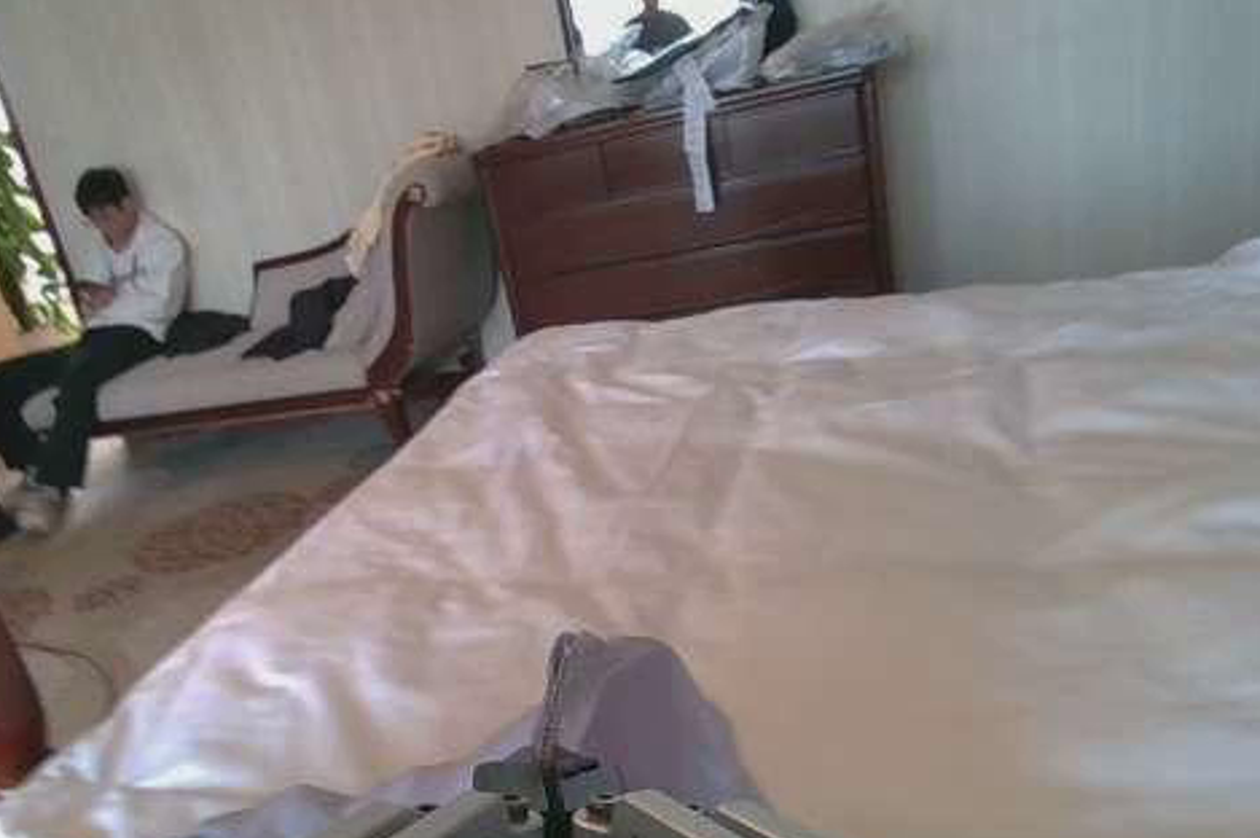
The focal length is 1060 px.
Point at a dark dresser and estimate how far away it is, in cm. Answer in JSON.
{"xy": [603, 235], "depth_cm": 319.7}
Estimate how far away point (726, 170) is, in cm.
298.6
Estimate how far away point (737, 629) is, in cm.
81.6
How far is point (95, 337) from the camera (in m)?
4.079
